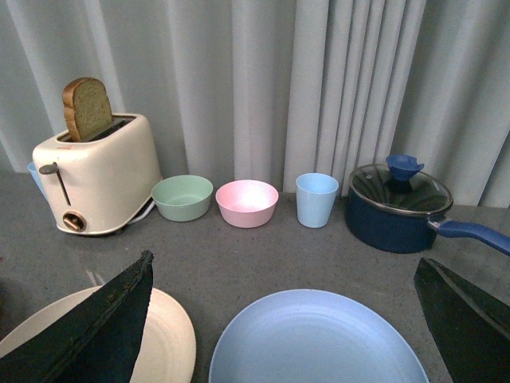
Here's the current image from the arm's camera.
### If the cream plate at pixel column 172, row 332 swapped spots with whatever lies at the centre of the frame, would the centre item head right or left?
left

### The cream plate at pixel column 172, row 332 would vanish from the frame earliest under a pan in which direction, left or right?
right

